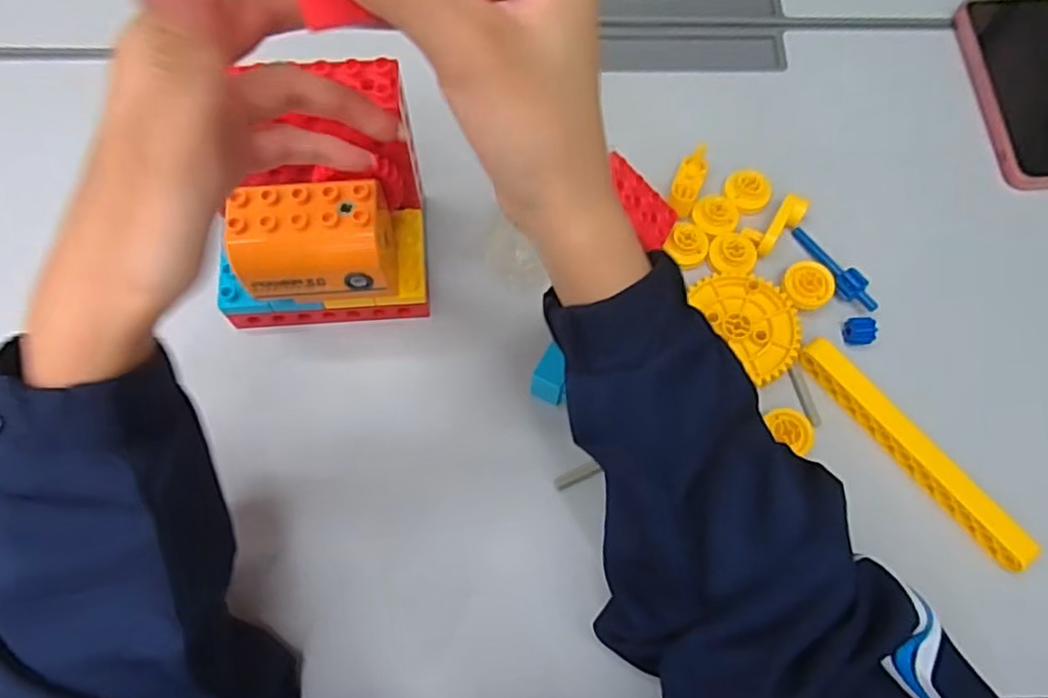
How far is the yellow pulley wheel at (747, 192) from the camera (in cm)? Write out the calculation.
Opposite edges: (722, 192), (772, 192)
Physical span ≈ 3.5 cm
Span in the image = 772 - 722 = 50 px
Focal length ≈ 640 px
Distance = focal length × physical span / span in the image = 640 × 3.5 / 50 = 44.8 cm
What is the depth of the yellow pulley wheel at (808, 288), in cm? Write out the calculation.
Opposite edges: (781, 286), (835, 286)
Physical span ≈ 3.6 cm
Span in the image = 835 - 781 = 54 px
Distance = focal length × physical span / span in the image = 640 × 3.6 / 54 = 42.7 cm
